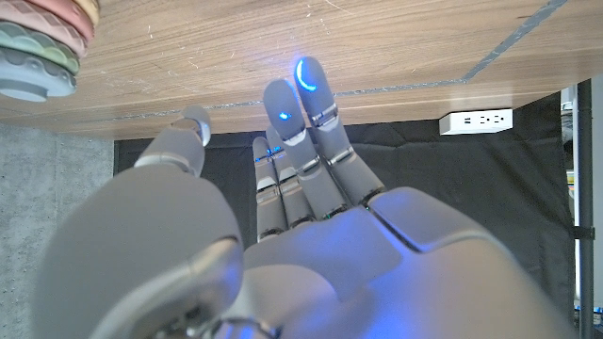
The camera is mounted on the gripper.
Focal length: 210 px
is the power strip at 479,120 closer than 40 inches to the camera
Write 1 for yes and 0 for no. 1
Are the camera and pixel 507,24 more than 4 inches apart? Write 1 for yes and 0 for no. 1
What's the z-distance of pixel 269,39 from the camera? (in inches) 10.3 inches.
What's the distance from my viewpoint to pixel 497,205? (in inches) 22.3 inches.
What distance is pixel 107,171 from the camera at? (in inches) 37.2 inches.
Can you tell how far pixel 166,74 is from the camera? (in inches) 13.7 inches.
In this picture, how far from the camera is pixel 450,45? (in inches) 10.8 inches.
